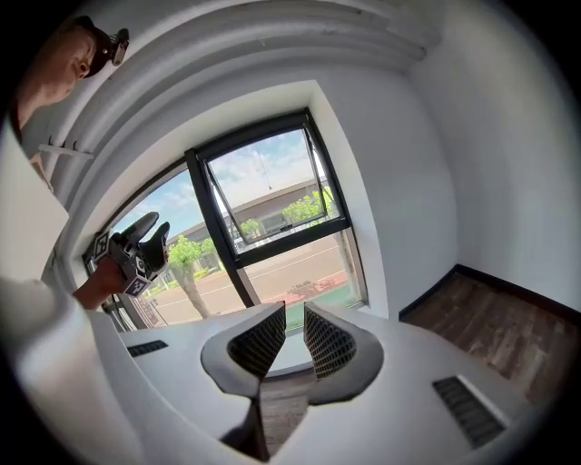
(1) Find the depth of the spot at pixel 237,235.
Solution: 90.8 centimeters
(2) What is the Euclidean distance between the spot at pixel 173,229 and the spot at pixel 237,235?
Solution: 52.4 centimeters
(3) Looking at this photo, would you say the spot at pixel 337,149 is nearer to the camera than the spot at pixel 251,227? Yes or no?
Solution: Yes
